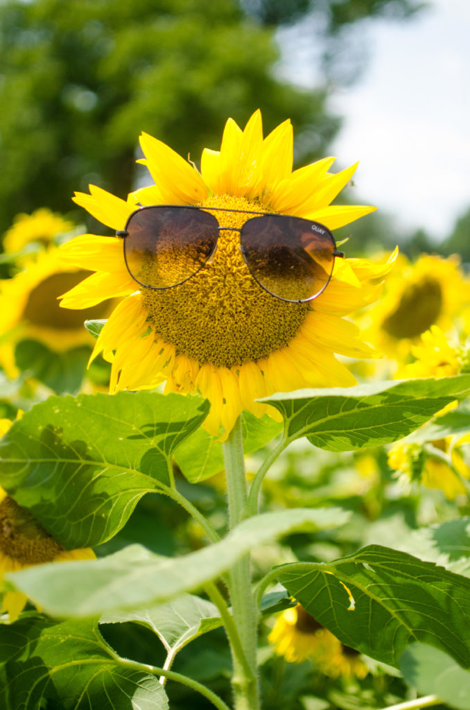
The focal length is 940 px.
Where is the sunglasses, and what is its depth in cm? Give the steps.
Pixel: (260, 247)
Opposite edges: (118, 234), (342, 256)
Span in the image = √((342 - 118)² + (256 - 234)²) = 225 px
Real span ≈ 14.8 cm
Distance = focal length × real span / span in the image = 940 × 14.8 / 225 = 61.8 cm
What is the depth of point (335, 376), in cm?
62.9
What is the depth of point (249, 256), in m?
0.615
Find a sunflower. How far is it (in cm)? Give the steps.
Pixel: (224, 292)
Opposite edges: (206, 426), (281, 125)
Span in the image = √((281 - 206)² + (426 - 125)²) = 310 px
Real span ≈ 20.9 cm
Distance = focal length × real span / span in the image = 940 × 20.9 / 310 = 63.4 cm
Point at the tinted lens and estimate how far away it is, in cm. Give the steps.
Pixel: (168, 244)
Opposite edges: (125, 263), (217, 222)
Span in the image = √((217 - 125)² + (263 - 222)²) = 101 px
Real span ≈ 6.6 cm
Distance = focal length × real span / span in the image = 940 × 6.6 / 101 = 61.4 cm
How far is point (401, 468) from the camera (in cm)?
83.5
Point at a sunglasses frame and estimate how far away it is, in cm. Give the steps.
Pixel: (220, 228)
Opposite edges: (116, 232), (342, 258)
Span in the image = √((342 - 116)² + (258 - 232)²) = 227 px
Real span ≈ 14.9 cm
Distance = focal length × real span / span in the image = 940 × 14.9 / 227 = 61.7 cm
